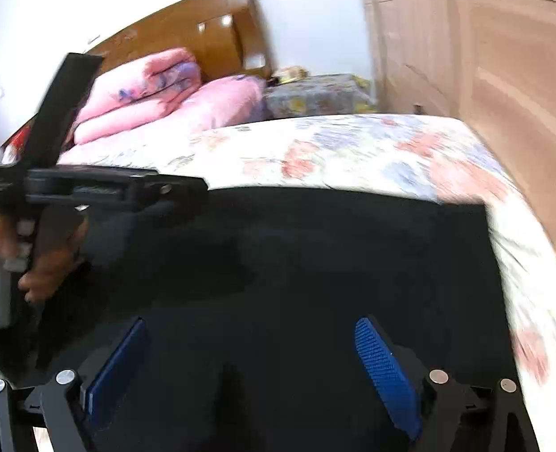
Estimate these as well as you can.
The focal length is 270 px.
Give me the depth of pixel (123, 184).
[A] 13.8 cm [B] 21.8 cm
A
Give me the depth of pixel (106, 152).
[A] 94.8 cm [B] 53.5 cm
A
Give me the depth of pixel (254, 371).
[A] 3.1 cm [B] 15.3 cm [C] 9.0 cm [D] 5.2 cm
B
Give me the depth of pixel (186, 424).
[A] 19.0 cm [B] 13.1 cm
B
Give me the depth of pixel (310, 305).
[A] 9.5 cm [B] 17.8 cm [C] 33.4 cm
B
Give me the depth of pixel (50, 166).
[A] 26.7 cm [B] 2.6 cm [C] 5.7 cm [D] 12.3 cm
D
